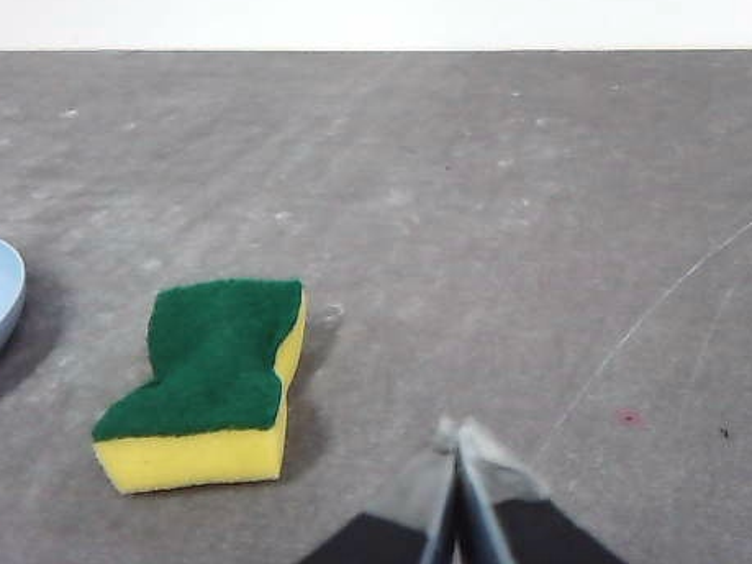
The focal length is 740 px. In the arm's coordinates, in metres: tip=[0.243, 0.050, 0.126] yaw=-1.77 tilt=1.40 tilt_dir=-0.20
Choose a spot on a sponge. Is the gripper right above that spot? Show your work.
Sponge: pixel (215, 382)
Where the gripper would land: below the image
Gap right in the image: about -0.095 m
Gap up in the image: about 0.130 m
Image right, in the arm's axes = (cos(yaw), sin(yaw)) = (cos(-1.77), sin(-1.77)) = (-0.198, -0.980)
Image up, in the arm's axes = (-sin(yaw), cos(yaw)) = (0.980, -0.198)
Move = gap right * image right + gap up * image up = -0.095 * (-0.198, -0.980) + 0.130 * (0.980, -0.198) = (0.146, 0.067) m
Goal = tip + move = (0.243, 0.050) + (0.146, 0.067) = (0.389, 0.117) m
Length of the move = sqrt(0.146^2 + 0.067^2) = 0.161 m
Lined up (within 0.02 m)? 0.161 >= 0.02, so no
